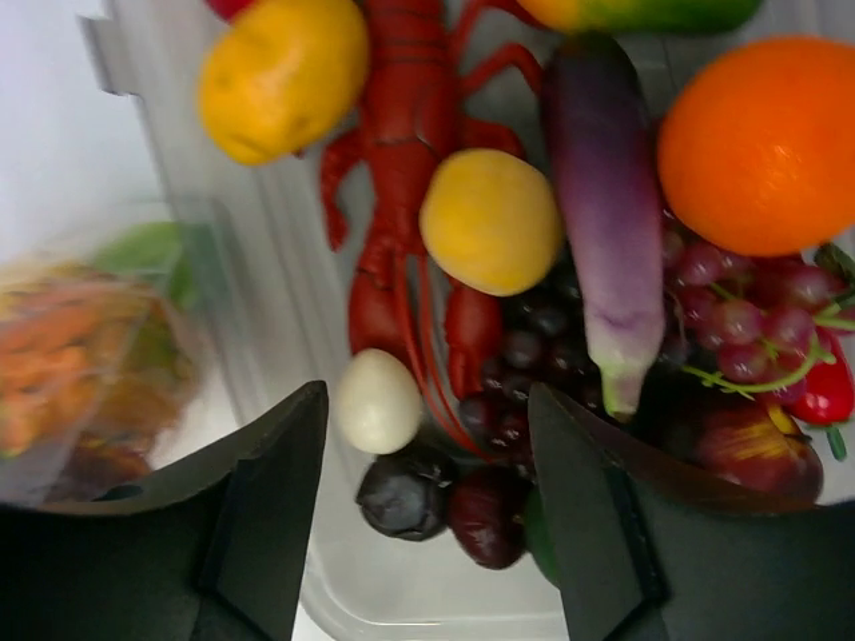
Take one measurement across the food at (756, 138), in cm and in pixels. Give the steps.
True size ≈ 7.4 cm
Opposite edges: (756, 43), (756, 255)
Size in the image = 255 − 43 = 212 px
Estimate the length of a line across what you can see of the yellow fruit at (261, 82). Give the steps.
True size ≈ 7.2 cm
Opposite edges: (201, 82), (364, 82)
Size in the image = 364 − 201 = 163 px
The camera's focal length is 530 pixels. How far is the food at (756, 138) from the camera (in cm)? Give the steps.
Depth = focal length × true size / size in the image = 530 × 7.4 / 212 = 18.5 cm
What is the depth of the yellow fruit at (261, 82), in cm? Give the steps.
Depth = focal length × true size / size in the image = 530 × 7.2 / 163 = 23.4 cm
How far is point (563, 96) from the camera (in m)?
0.227
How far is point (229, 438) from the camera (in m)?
0.101
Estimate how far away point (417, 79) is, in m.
0.249
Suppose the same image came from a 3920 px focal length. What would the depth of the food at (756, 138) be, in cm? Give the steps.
Depth = focal length × true size / size in the image = 3920 × 7.4 / 212 = 136.8 cm
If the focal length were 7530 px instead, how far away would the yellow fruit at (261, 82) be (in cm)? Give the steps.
Depth = focal length × true size / size in the image = 7530 × 7.2 / 163 = 332.6 cm
